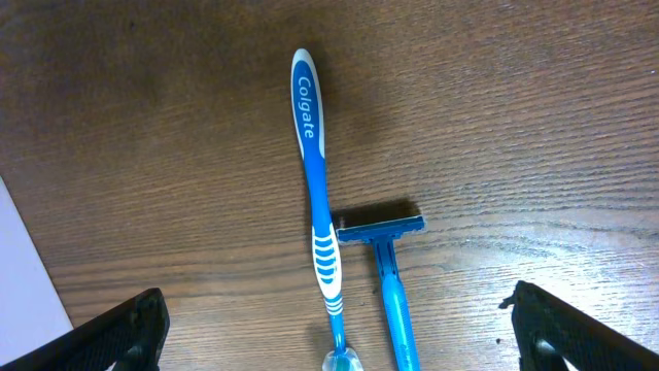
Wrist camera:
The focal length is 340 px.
**How far is point <507, 221> from me, looking through this camera?
[A] 721 mm
[B] 155 mm
[C] 334 mm
[D] 1556 mm**
[B]

**Work out how far point <208, 180> is from point <629, 278>.
[A] 97 mm
[B] 207 mm
[C] 946 mm
[D] 443 mm**
[B]

**Measure point <314, 176> to point <507, 221>, straight line.
[A] 51 mm
[B] 92 mm**
[B]

